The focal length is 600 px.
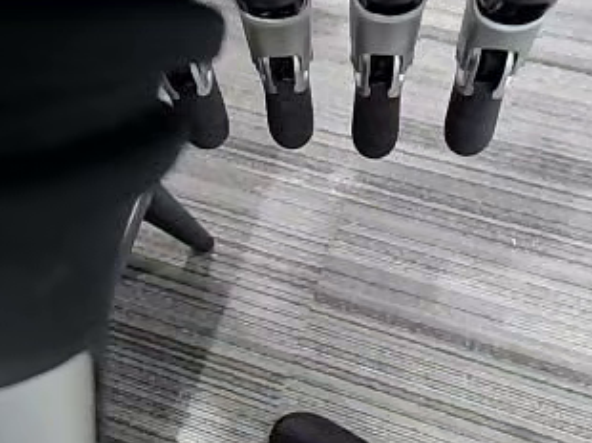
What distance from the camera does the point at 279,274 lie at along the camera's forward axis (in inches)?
24.95

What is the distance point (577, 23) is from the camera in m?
0.677

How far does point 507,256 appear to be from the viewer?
60.3cm

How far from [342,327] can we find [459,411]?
0.140m

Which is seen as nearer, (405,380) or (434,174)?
(405,380)

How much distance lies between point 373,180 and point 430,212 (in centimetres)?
7.1

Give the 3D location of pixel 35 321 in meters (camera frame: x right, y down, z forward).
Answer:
(-0.032, 0.012, 0.075)

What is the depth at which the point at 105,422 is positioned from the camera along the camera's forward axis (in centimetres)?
60.9

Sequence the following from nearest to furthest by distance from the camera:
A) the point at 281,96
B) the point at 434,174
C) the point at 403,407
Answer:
the point at 281,96, the point at 403,407, the point at 434,174

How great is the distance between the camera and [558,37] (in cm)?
67.5

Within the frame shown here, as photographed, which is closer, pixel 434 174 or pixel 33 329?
pixel 33 329

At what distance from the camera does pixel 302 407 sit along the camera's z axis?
583mm

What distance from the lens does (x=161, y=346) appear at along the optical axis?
0.627 m

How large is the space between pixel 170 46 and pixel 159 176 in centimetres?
1.7

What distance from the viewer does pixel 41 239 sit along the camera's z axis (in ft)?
0.232

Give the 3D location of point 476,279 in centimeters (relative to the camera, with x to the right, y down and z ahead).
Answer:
(18.4, 5.9, 60.0)

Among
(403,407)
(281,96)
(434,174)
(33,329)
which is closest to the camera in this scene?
(33,329)

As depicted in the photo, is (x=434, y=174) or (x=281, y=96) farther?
(x=434, y=174)

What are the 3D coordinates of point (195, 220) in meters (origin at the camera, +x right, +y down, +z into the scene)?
(-0.108, 0.000, 0.670)

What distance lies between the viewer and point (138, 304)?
647mm

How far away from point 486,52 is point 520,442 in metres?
0.502

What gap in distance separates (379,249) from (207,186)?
0.669 ft

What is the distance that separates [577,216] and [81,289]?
0.614 meters
